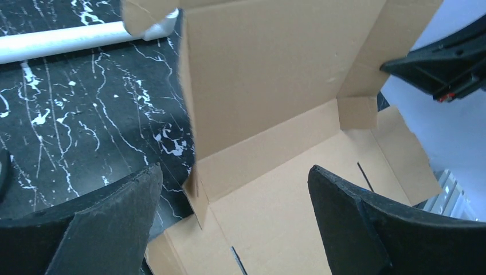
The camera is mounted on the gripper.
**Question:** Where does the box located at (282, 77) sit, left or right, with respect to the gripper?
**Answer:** right

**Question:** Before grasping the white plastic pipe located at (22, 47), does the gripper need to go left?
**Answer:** yep

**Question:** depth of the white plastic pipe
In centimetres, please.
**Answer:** 26.2 centimetres

